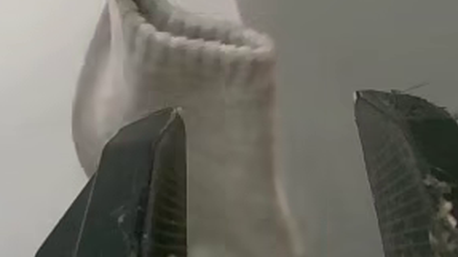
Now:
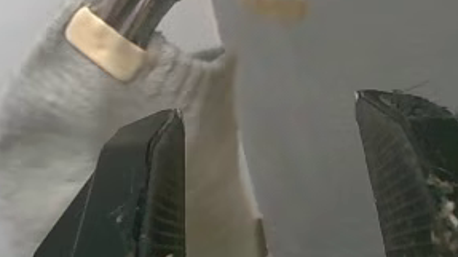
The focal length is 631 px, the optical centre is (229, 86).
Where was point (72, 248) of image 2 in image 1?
on the gripper
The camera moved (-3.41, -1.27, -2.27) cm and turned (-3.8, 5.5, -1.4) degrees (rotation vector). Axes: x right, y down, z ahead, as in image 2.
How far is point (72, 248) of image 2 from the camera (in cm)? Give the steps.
Same point in image 1: it moves with the camera, so can't triangulate
Estimated depth ≈ 7.0 cm
